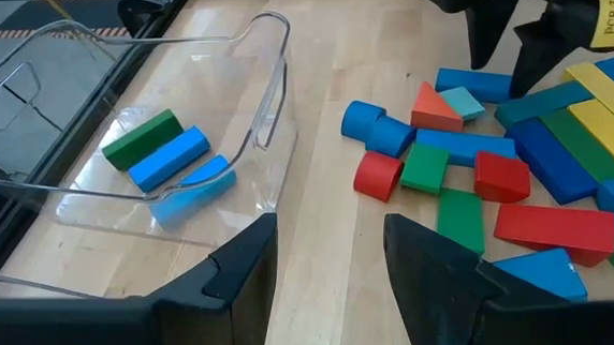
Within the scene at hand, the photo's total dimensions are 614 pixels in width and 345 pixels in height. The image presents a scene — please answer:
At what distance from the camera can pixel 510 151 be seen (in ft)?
0.879

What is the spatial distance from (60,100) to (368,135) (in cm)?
32.2

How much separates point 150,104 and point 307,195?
23.1cm

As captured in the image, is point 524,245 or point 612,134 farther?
point 612,134

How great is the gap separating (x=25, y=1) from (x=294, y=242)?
12.370 feet

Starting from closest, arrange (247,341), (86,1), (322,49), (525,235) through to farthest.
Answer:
(247,341) < (525,235) < (322,49) < (86,1)

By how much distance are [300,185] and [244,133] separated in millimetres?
89

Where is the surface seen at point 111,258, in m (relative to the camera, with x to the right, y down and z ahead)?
(-0.162, 0.071, 0.281)

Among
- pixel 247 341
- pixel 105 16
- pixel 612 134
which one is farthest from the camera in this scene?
pixel 105 16

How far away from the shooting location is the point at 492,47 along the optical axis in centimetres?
30.8

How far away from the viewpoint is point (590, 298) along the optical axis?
215 mm

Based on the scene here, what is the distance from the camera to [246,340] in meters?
0.069

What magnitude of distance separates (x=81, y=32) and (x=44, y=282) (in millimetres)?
235

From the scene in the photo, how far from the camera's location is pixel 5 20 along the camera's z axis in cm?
267.8

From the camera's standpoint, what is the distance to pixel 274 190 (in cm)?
29.8

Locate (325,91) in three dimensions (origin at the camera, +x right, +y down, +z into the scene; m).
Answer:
(0.019, -0.084, 0.363)

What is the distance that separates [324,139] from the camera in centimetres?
32.4

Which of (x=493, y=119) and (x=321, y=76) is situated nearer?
(x=493, y=119)

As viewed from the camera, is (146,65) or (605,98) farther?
(146,65)

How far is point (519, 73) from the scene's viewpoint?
0.875 feet

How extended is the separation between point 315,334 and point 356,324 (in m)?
0.028

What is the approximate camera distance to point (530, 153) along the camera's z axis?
0.875 ft

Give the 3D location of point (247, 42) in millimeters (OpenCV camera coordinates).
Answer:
(-76, -165, 438)
